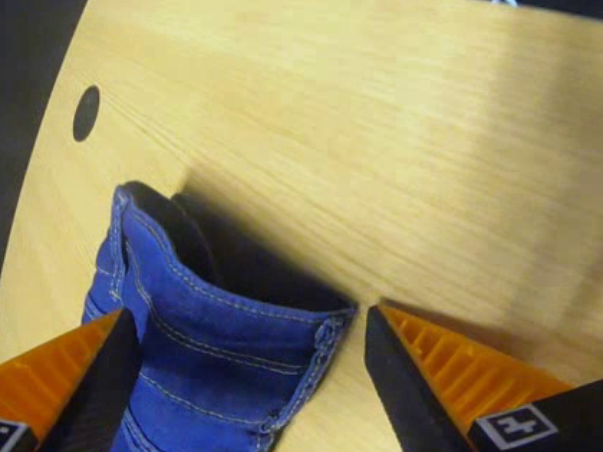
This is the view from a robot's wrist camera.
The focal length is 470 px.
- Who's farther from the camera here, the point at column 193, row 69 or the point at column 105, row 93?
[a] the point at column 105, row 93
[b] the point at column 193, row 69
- a
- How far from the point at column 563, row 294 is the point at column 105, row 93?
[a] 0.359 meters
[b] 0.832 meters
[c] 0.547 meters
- a
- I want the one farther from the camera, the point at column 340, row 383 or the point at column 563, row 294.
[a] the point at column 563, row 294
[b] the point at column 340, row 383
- b
